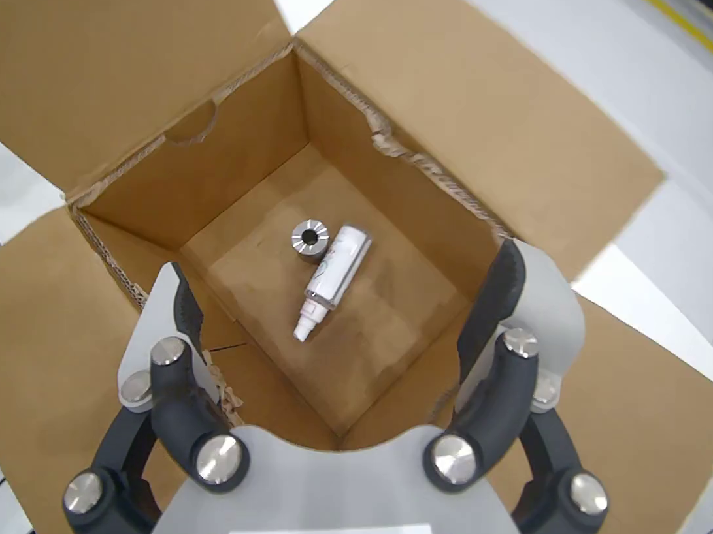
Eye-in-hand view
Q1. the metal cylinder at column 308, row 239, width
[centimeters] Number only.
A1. 4

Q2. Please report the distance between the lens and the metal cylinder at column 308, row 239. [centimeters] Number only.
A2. 34

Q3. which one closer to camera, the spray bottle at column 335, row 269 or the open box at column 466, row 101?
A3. open box

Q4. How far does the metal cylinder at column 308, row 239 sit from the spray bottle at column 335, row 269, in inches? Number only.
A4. 2

